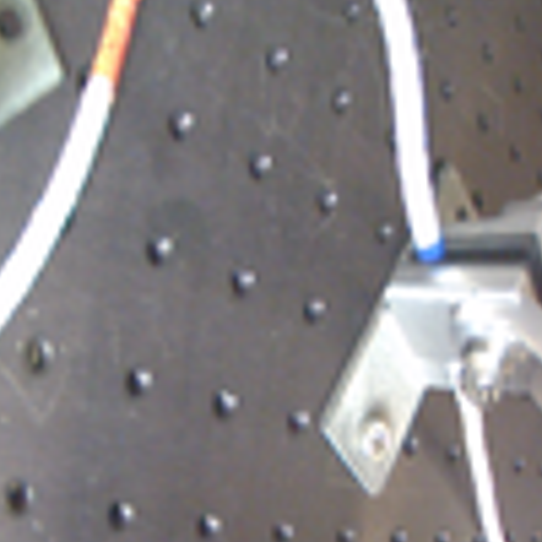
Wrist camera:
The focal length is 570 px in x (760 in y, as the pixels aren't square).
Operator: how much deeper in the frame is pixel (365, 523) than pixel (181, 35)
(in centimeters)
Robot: 3.2 cm
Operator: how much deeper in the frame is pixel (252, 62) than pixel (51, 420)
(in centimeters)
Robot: 3.4 cm
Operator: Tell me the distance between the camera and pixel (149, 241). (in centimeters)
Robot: 13.9 cm
